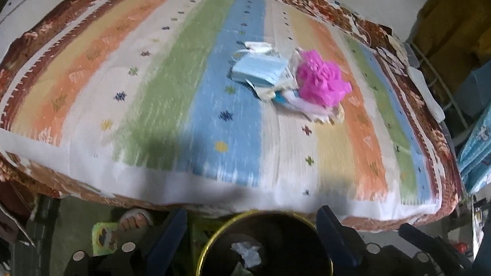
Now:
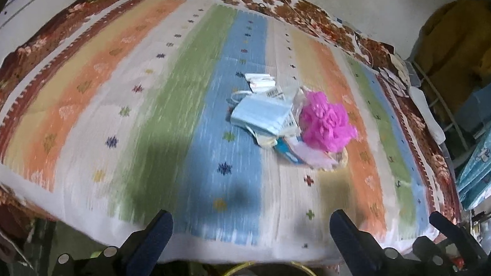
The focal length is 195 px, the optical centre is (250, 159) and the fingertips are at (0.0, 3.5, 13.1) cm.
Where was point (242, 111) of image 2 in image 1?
[241, 65]
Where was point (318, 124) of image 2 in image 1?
[313, 77]
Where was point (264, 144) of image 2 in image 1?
[263, 96]
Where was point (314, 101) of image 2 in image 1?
[308, 57]
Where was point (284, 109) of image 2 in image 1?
[280, 65]
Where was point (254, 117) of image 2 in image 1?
[252, 69]
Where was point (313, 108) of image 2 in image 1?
[307, 64]
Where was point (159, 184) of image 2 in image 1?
[163, 129]
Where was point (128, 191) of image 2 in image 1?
[133, 137]
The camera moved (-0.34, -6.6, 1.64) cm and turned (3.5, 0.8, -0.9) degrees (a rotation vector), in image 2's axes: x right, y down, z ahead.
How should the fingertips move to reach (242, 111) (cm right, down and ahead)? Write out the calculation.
In image 1: (241, 65)
Lens distortion: too large to triangulate
Depth ≈ 30.1 cm
Right of the camera ≈ -1.4 cm
Down from the camera ≈ -7.5 cm
Offset = (right, down, depth) - fingertips = (-1.4, -7.5, 30.1) - (0.0, 3.5, 13.1) = (-1.4, -11.0, 17.0) cm
Between the fingers? no
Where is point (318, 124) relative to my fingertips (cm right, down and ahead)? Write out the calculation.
In image 1: (313, 77)
Lens distortion: too large to triangulate
Depth ≈ 30.4 cm
Right of the camera ≈ 11.2 cm
Down from the camera ≈ -5.7 cm
Offset = (right, down, depth) - fingertips = (11.2, -5.7, 30.4) - (0.0, 3.5, 13.1) = (11.2, -9.2, 17.3) cm
Between the fingers? no
